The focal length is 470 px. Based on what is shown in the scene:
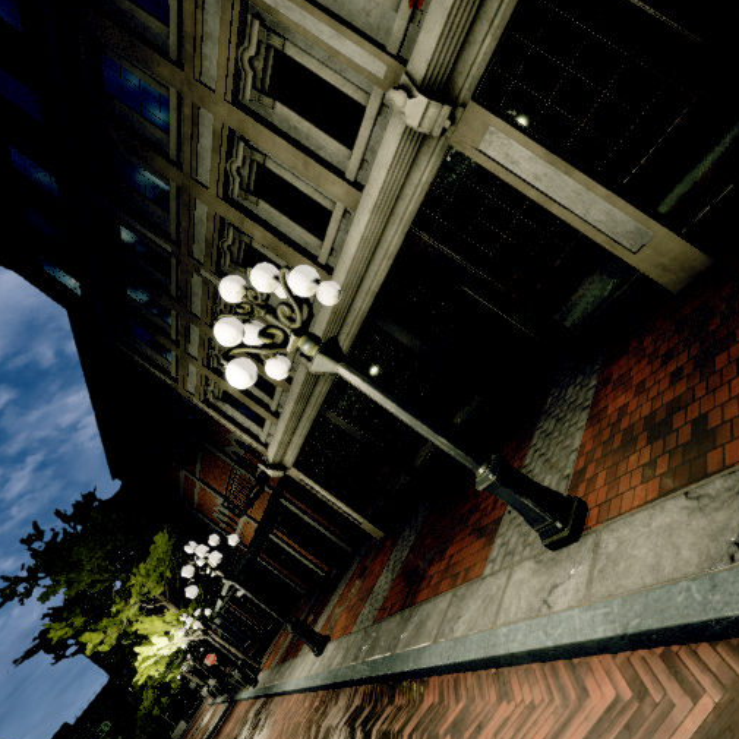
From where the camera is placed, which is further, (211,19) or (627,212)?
(211,19)

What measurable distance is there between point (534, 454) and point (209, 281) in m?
6.74

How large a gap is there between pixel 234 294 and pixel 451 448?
7.54 ft

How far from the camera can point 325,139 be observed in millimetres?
6101

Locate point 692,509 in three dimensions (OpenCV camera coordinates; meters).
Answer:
(1.96, 0.84, 2.76)

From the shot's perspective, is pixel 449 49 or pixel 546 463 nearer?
pixel 449 49

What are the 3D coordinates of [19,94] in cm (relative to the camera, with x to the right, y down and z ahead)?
(-645, -511, 880)

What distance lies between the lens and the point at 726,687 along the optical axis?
2134 millimetres

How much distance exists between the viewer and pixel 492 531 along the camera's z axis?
563cm

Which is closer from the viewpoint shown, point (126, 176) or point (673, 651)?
point (673, 651)

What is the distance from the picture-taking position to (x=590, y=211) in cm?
488

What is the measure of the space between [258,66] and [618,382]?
19.0 ft

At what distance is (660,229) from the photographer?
4580mm

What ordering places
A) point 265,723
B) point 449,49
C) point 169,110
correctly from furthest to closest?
1. point 265,723
2. point 169,110
3. point 449,49

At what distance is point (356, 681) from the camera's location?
696 centimetres

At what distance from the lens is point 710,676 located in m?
2.23

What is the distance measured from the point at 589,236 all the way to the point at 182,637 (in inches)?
790

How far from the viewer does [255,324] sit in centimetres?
443

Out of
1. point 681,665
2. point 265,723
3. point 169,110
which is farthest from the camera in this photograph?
point 265,723

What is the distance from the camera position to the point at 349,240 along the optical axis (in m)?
6.65

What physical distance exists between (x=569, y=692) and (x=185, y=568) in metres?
9.15

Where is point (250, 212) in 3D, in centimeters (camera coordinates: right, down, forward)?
(-192, -256, 763)

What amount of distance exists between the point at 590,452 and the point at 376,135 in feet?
14.6
